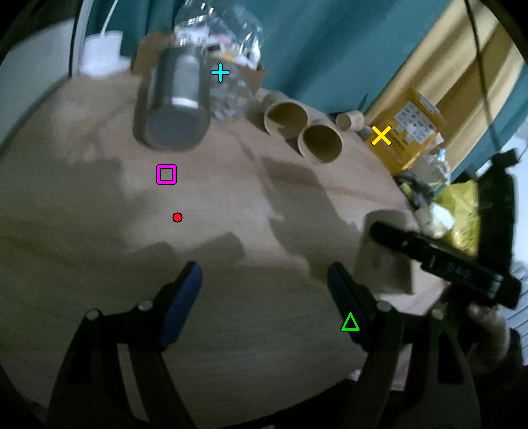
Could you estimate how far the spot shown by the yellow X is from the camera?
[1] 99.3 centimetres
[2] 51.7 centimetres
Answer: 2
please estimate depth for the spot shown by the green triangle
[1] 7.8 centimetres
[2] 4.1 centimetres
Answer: 1
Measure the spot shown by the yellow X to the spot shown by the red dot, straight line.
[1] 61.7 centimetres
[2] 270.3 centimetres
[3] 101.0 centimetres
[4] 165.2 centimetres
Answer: 1
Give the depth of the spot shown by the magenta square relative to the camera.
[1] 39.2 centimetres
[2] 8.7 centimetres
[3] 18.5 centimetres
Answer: 3
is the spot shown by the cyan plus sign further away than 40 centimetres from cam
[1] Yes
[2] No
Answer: 2
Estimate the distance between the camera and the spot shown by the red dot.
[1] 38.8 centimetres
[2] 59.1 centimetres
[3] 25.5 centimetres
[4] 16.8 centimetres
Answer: 4
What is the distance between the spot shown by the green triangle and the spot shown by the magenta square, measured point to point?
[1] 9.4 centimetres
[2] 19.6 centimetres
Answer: 2
